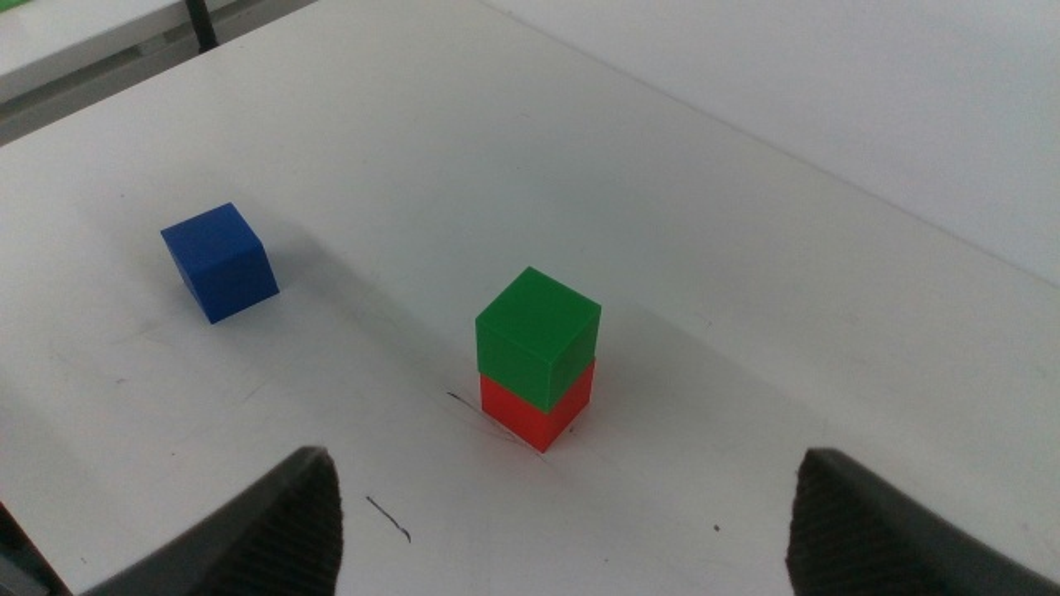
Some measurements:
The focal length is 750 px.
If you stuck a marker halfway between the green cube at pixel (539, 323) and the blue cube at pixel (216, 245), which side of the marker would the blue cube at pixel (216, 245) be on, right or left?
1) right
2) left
2
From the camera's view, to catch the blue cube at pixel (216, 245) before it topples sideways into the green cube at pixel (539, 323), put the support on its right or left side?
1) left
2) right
2
